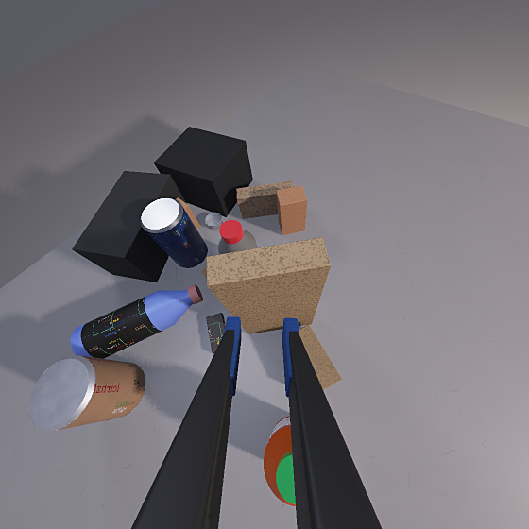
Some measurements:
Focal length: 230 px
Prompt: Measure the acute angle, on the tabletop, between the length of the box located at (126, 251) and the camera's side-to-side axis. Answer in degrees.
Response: 78

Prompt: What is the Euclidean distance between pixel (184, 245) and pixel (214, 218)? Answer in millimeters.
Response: 128

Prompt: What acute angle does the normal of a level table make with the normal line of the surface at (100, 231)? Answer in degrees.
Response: 0

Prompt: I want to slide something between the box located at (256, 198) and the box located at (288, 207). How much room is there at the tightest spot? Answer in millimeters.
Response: 15

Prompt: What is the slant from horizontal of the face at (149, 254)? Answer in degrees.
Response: 90

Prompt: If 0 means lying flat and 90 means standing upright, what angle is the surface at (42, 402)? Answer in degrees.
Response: 0

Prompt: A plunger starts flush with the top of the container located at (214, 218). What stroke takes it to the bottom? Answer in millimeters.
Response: 10

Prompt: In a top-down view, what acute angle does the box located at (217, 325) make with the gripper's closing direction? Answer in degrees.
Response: 73

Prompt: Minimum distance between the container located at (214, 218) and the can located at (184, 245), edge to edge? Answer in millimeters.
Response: 31

